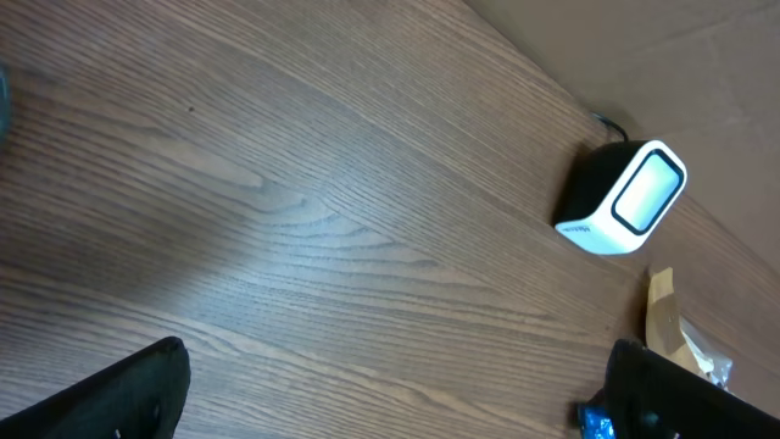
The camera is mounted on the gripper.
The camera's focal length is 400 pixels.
What distance separates the white barcode scanner at 629,177 from the camera (centimetres)?
Answer: ~41.1 centimetres
Judging by the image, how wide do you think the white barcode scanner at 629,177 is (centimetres)?
Answer: ~10.8 centimetres
